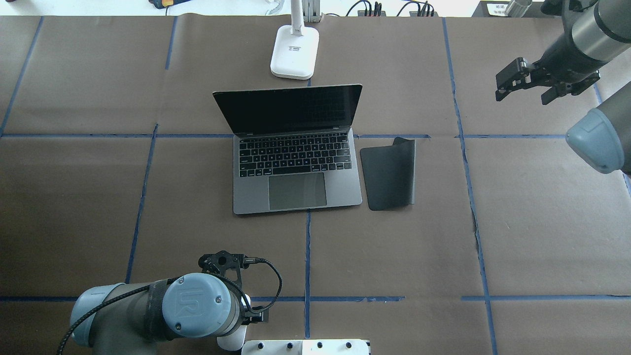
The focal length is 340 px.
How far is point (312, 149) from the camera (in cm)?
87.2
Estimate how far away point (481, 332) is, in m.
0.74
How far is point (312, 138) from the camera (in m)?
0.89
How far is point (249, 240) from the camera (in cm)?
79.9
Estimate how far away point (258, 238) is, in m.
0.80
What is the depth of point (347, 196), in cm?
82.9
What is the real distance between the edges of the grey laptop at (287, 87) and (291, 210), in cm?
33.7
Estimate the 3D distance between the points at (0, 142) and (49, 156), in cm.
13.7
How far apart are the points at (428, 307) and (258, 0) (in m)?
1.10
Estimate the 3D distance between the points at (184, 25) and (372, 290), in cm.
90.5
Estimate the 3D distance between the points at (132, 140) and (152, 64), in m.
0.24
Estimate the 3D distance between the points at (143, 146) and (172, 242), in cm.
27.2
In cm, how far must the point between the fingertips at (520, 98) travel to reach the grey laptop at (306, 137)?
47.6
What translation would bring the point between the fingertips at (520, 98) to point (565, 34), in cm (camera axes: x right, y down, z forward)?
-2.2, -6.0, -15.0
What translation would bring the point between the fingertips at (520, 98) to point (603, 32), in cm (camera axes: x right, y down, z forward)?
-1.6, -3.9, -21.0
